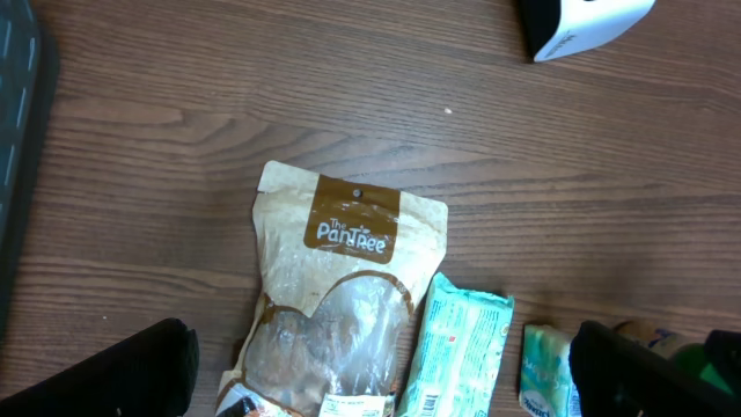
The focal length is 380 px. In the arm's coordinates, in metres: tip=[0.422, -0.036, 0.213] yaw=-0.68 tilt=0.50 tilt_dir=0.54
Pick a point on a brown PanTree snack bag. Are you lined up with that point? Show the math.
Brown PanTree snack bag: pixel (353, 236)
Going straight down, the gripper lands at: (323, 257)
Offset right in the picture ≈ 0.023 m
Offset up in the picture ≈ 0.015 m
Picture right, in the arm's axes = (cos(yaw), sin(yaw)) = (cos(-0.68), sin(-0.68)) = (0.778, -0.629)
Picture up, in the arm's axes = (-sin(yaw), cos(yaw)) = (0.629, 0.778)
Move = offset right · picture right + offset up · picture up = 0.023 · (0.778, -0.629) + 0.015 · (0.629, 0.778) = (0.027, -0.003) m
Target = tip + move = (0.422, -0.036) + (0.027, -0.003) = (0.449, -0.039) m
Length of the move = √(0.027² + (-0.003)²) = 0.027 m
Lined up (within 0.02 m)? 0.027 ≥ 0.02, so no
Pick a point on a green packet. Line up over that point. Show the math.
Green packet: pixel (467, 320)
Going straight down, the gripper lands at: (323, 257)
Offset right in the picture ≈ 0.116 m
Offset up in the picture ≈ -0.053 m
Picture right, in the arm's axes = (cos(yaw), sin(yaw)) = (cos(-0.68), sin(-0.68)) = (0.778, -0.629)
Picture up, in the arm's axes = (-sin(yaw), cos(yaw)) = (0.629, 0.778)
Move = offset right · picture right + offset up · picture up = 0.116 · (0.778, -0.629) + (-0.053) · (0.629, 0.778) = (0.057, -0.114) m
Target = tip + move = (0.422, -0.036) + (0.057, -0.114) = (0.479, -0.150) m
Length of the move = √(0.057² + (-0.114)²) = 0.127 m
Lined up already (within 0.02 m)? 0.127 ≥ 0.02, so no
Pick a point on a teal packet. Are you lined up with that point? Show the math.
Teal packet: pixel (549, 394)
Going straight down, the gripper lands at: (323, 257)
Offset right in the picture ≈ 0.181 m
Offset up in the picture ≈ -0.113 m
Picture right, in the arm's axes = (cos(yaw), sin(yaw)) = (cos(-0.68), sin(-0.68)) = (0.778, -0.629)
Picture up, in the arm's axes = (-sin(yaw), cos(yaw)) = (0.629, 0.778)
Move = offset right · picture right + offset up · picture up = 0.181 · (0.778, -0.629) + (-0.113) · (0.629, 0.778) = (0.070, -0.202) m
Target = tip + move = (0.422, -0.036) + (0.070, -0.202) = (0.492, -0.238) m
Length of the move = √(0.070² + (-0.202)²) = 0.214 m
Lined up (within 0.02 m)? 0.214 ≥ 0.02, so no
